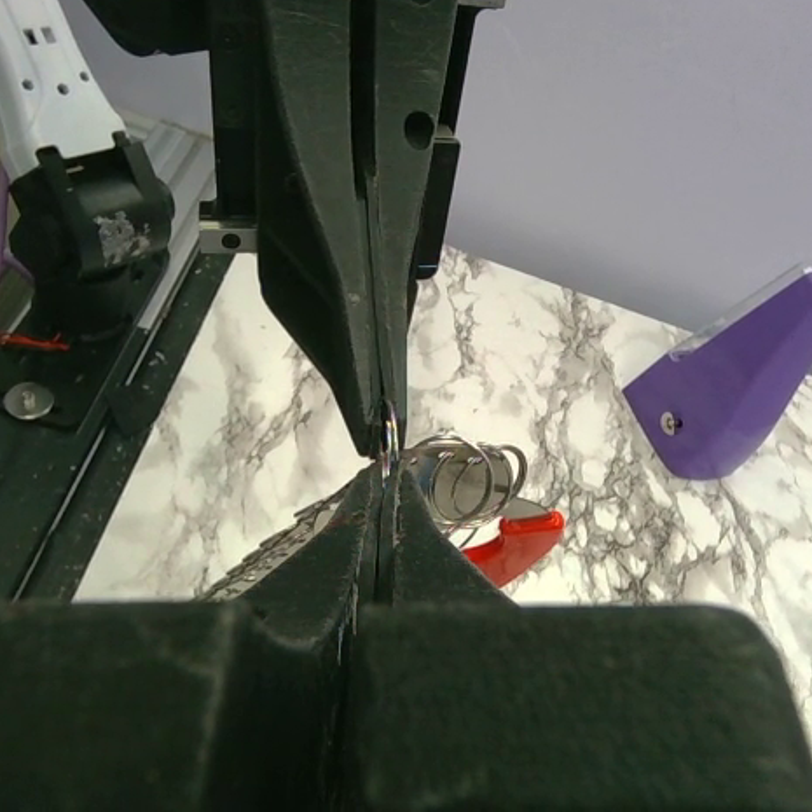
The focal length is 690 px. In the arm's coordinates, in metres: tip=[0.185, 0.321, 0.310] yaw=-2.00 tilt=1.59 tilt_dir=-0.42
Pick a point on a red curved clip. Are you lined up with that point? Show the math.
Red curved clip: pixel (529, 528)
Where the gripper would land, going straight down: (209, 783)
Error right in the picture ≈ 0.059 m
Error up in the picture ≈ 0.023 m
Picture right, in the arm's axes = (cos(yaw), sin(yaw)) = (cos(-2.00), sin(-2.00)) = (-0.416, -0.909)
Picture up, in the arm's axes = (-sin(yaw), cos(yaw)) = (0.909, -0.416)
Move = error right × picture right + error up × picture up = 0.059 × (-0.416, -0.909) + 0.023 × (0.909, -0.416) = (-0.004, -0.063) m
New position = tip + move = (0.185, 0.321) + (-0.004, -0.063) = (0.181, 0.258) m
Length of the move = √((-0.004)² + (-0.063)²) = 0.063 m
Lined up (within 0.02 m)? 0.063 ≥ 0.02, so no
